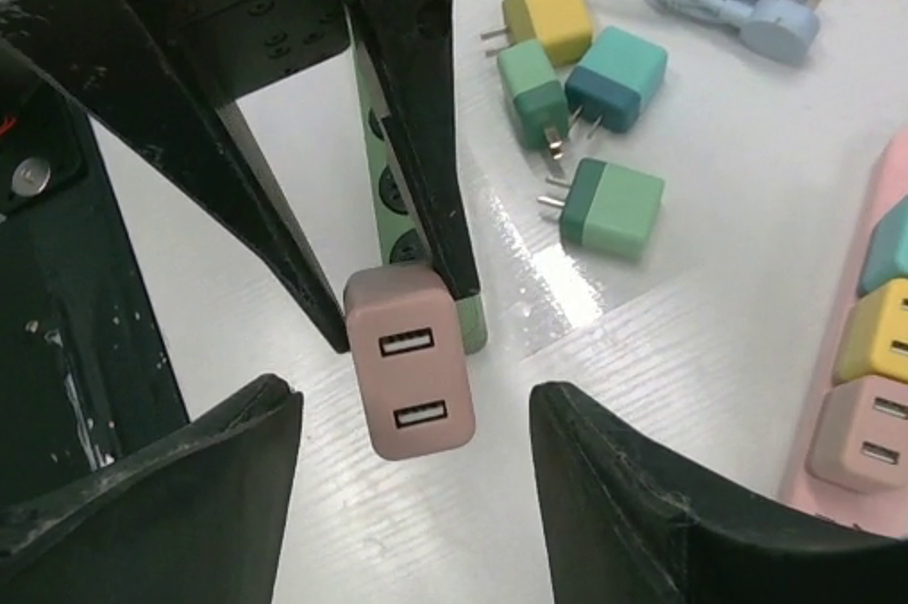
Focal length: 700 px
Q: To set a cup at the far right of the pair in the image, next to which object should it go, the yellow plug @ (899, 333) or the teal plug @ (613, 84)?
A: the yellow plug
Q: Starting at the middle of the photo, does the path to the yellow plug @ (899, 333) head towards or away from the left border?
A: away from
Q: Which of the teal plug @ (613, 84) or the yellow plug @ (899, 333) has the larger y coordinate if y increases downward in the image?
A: the yellow plug
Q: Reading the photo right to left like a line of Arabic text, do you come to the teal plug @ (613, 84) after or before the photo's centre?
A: before
